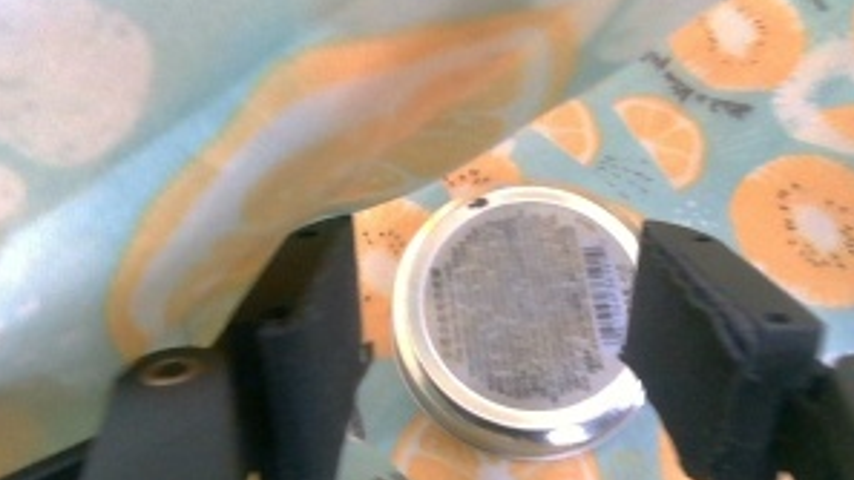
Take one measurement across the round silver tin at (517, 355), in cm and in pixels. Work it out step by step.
True size ≈ 6.7 cm
Endpoints: (509, 187), (523, 457)
Size in the image = √((523 - 509)² + (457 - 187)²) = 270 px
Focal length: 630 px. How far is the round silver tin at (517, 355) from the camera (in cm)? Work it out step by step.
Distance from the camera = focal length × true size / size in the image = 630 × 6.7 / 270 = 15.6 cm
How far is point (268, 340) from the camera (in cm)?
7.7
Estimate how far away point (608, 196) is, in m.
0.184
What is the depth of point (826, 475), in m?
0.072
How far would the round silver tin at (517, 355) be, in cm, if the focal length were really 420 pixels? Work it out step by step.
Distance from the camera = focal length × true size / size in the image = 420 × 6.7 / 270 = 10.4 cm
